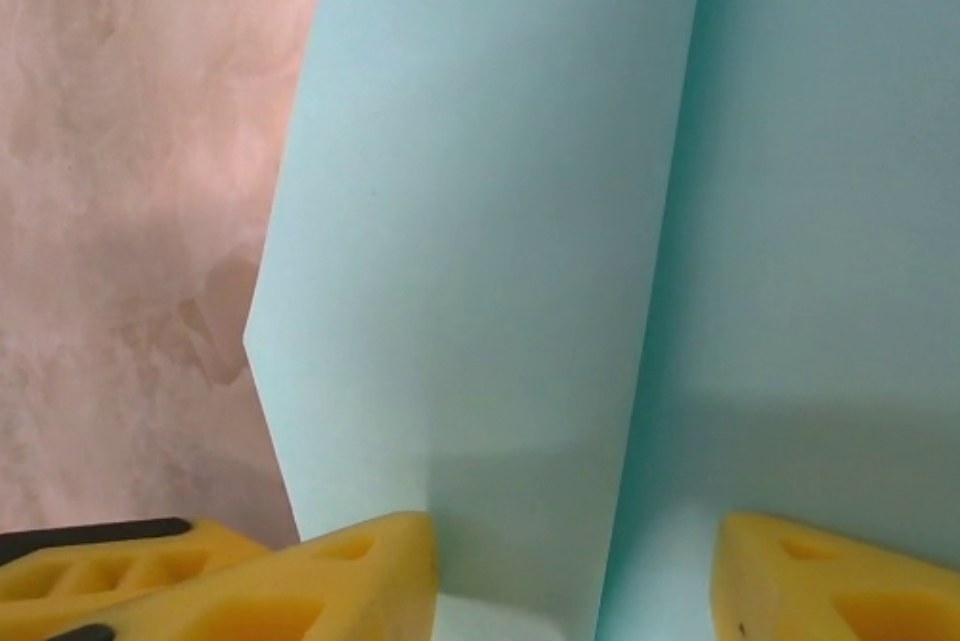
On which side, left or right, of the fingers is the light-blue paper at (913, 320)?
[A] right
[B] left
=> [A]
